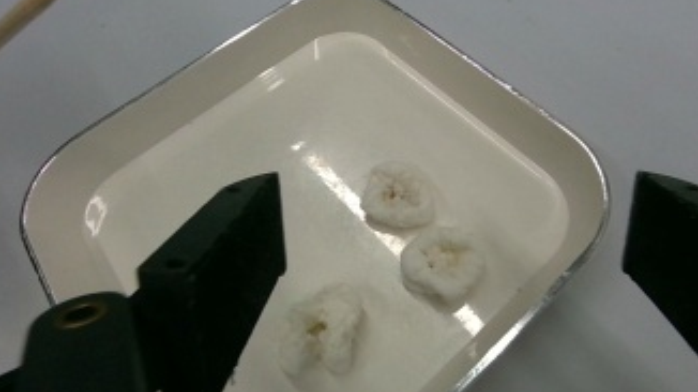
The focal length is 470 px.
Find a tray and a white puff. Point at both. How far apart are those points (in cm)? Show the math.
Tray: pixel (335, 91), depth: about 18.6 cm
White puff: pixel (395, 202), depth: about 15.0 cm
Gap across the image: about 4.9 cm
Depth gap = 18.6 - 15.0 = 3.6 cm
Distance = sqrt(gap across the image^2 + depth gap^2) = sqrt(4.9^2 + 3.6^2) = 6.1 cm
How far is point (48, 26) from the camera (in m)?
0.226
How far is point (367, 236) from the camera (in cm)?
15.1
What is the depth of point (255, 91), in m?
0.190
